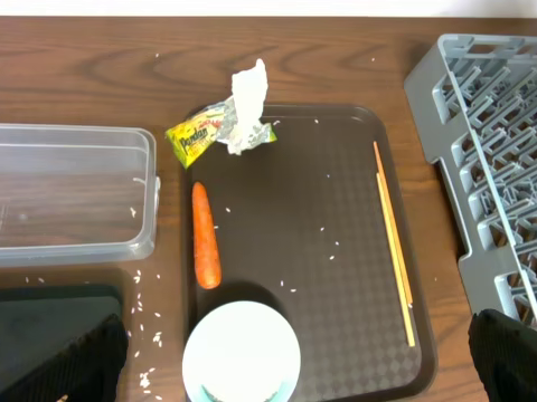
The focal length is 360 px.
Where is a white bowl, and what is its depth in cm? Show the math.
Position in the image: (243, 344)
Edges: (185, 351), (299, 351)
Apparent size = 299 − 185 = 114 px
Real size ≈ 11.8 cm
Distance = focal length × real size ÷ apparent size = 360 × 11.8 ÷ 114 = 37.3 cm
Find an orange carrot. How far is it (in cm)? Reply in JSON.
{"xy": [208, 268], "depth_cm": 41.4}
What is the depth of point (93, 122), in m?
0.482
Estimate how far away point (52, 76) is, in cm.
49.3
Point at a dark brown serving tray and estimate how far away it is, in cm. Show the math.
Position in the image: (294, 189)
Edges: (184, 265), (410, 245)
Apparent size = √((410 − 184)² + (265 − 245)²) = 227 px
Real size ≈ 30.2 cm
Distance = focal length × real size ÷ apparent size = 360 × 30.2 ÷ 227 = 47.9 cm
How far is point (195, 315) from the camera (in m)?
0.420
